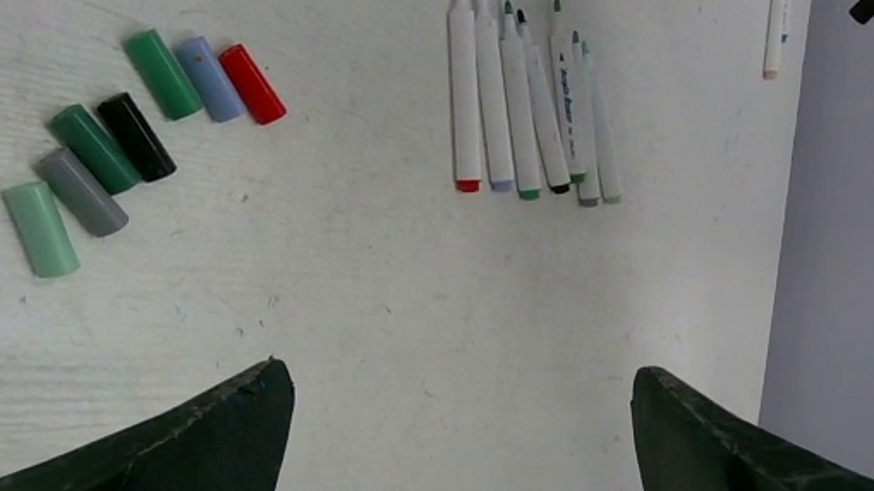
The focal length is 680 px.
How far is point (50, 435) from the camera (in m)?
0.233
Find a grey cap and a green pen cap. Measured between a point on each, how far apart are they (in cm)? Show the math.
Grey cap: pixel (78, 189), depth ≈ 22.2 cm
Green pen cap: pixel (33, 206), depth ≈ 21.4 cm
Offset across the image ≈ 1.2 cm
Depth offset = 22.2 - 21.4 = 0.8 cm
Distance = √(offset across the image² + depth offset²) = √(1.2² + 0.8²) = 1.4 cm
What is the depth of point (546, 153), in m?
0.414
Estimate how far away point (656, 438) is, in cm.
12.7
